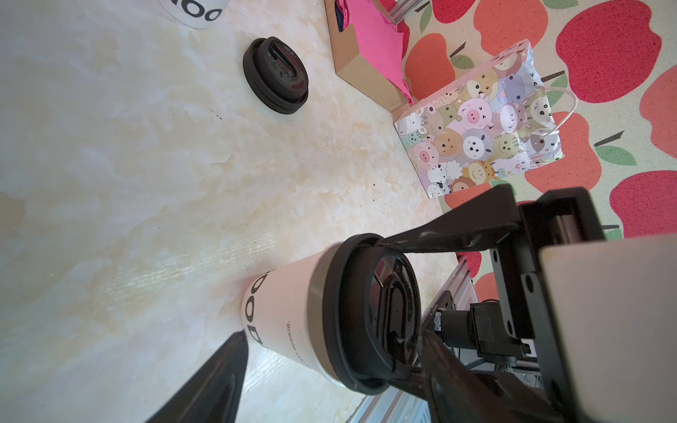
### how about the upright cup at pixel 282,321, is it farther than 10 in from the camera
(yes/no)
No.

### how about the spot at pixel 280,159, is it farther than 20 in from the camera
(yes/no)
No.

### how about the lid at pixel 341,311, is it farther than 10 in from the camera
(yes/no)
No.

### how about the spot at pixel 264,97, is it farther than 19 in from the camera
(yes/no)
No.

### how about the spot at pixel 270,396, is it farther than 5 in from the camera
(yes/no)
Yes.

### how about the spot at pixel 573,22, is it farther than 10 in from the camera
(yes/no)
Yes.

